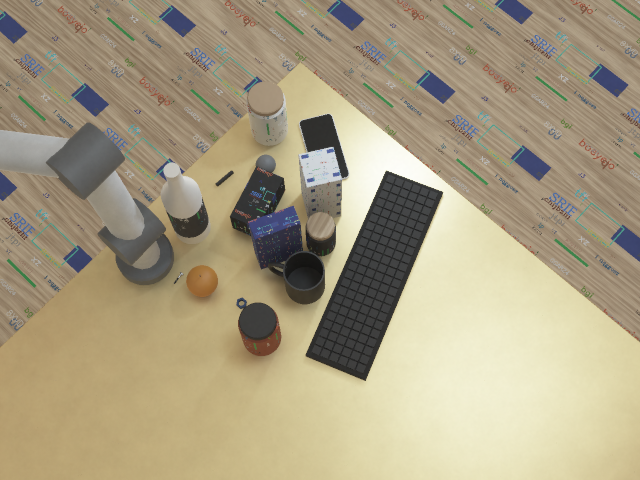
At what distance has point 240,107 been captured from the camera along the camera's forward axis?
3098mm

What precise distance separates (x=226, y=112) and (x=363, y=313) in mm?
1155

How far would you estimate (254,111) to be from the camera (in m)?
2.133

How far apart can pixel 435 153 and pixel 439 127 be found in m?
0.084

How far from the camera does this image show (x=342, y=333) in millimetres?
2113

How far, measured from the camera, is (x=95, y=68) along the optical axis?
3.148 metres

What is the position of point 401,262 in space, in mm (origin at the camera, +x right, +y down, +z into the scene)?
(167, 46, 2161)

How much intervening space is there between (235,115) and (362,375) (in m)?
1.230

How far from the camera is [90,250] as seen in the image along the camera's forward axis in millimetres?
2956

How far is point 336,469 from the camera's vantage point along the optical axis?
6.694 ft

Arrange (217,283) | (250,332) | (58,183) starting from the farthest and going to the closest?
(58,183)
(217,283)
(250,332)

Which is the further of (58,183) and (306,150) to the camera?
(58,183)

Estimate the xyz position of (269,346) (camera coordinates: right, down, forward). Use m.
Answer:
(-0.098, 0.207, 2.056)

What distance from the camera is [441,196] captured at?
87.15 inches

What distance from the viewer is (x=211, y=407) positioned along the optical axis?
2084 mm

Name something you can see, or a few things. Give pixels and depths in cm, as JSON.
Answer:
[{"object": "box", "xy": [321, 182], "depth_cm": 202.6}]

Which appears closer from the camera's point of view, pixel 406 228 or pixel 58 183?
pixel 406 228

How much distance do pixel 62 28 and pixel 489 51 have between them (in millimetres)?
1287
